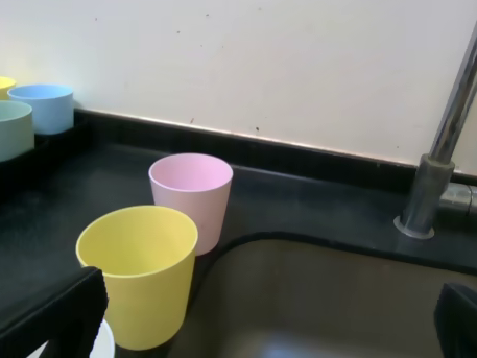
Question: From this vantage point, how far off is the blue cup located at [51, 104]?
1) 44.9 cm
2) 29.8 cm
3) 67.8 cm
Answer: 1

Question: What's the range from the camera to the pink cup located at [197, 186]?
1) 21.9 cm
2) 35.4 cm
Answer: 2

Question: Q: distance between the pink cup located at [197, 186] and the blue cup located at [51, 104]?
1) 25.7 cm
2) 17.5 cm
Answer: 1

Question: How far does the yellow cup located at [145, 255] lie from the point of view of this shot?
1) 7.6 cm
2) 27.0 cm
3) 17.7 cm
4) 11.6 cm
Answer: 2

